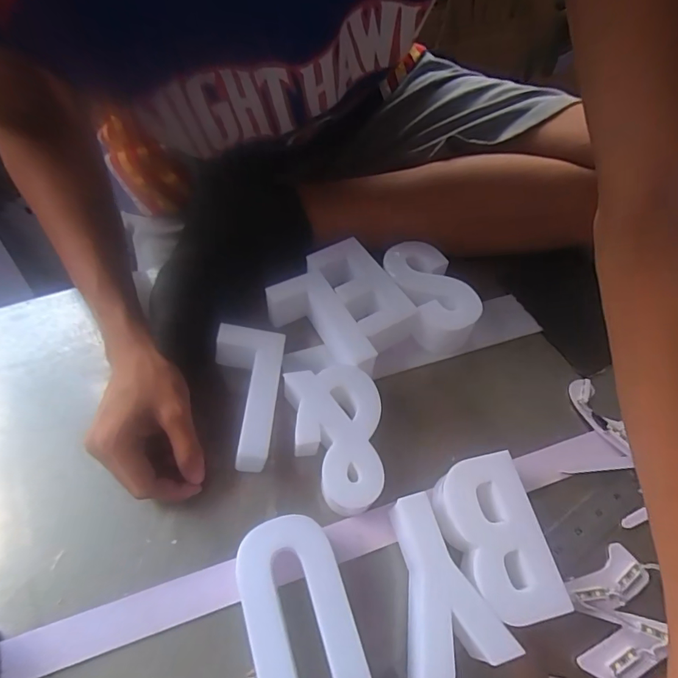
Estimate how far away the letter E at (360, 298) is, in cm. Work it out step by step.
Edge pixels: (327, 247), (405, 339)
Physical size ≈ 11.8 cm
Size in pixels = sqrt((405 - 327)^2 + (339 - 247)^2) = 121 px
Focal length ≈ 450 px
Distance from the camera = focal length * physical size / size in pixels = 450 * 11.8 / 121 = 43.9 cm
